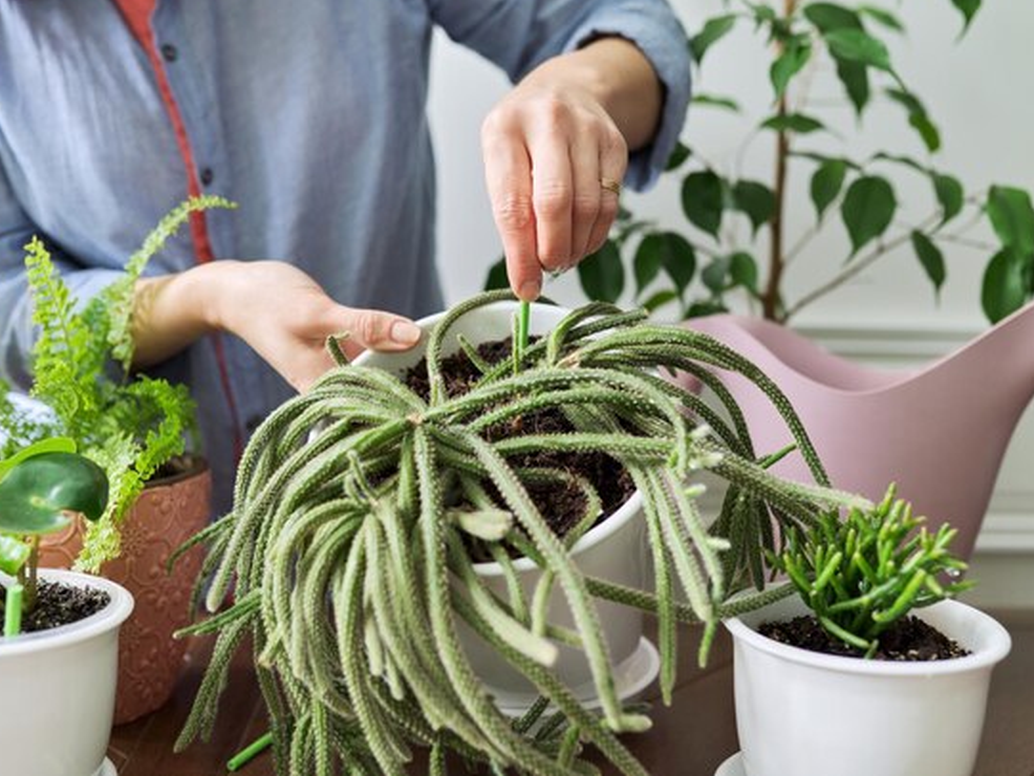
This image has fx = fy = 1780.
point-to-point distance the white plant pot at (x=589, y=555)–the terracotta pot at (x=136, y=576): 0.330 m
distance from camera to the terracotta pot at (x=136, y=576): 1.076 m
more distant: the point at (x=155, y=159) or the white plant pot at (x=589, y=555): The point at (x=155, y=159)
